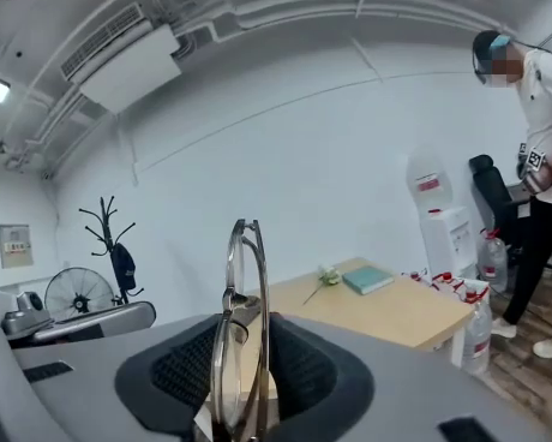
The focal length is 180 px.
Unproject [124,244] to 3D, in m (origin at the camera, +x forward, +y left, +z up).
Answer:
(1.668, 1.756, -0.274)

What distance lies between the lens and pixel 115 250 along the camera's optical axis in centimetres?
93.3

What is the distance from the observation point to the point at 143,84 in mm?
1363

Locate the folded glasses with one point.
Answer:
[245,329]

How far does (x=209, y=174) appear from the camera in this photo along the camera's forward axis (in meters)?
1.62

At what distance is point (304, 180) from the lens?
1.56 meters

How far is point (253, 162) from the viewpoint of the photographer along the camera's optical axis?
5.255 ft

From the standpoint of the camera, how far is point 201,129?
65.10 inches

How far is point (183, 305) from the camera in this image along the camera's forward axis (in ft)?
5.23

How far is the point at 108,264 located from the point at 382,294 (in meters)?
2.76

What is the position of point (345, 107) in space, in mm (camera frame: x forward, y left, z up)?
(1568, -683, 1063)

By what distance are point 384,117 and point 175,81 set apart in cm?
237.0

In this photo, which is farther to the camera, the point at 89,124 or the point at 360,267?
the point at 89,124

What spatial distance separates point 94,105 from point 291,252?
10.646 feet

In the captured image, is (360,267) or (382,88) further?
(382,88)

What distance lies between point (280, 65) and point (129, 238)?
8.425 feet

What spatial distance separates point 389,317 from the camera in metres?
0.60
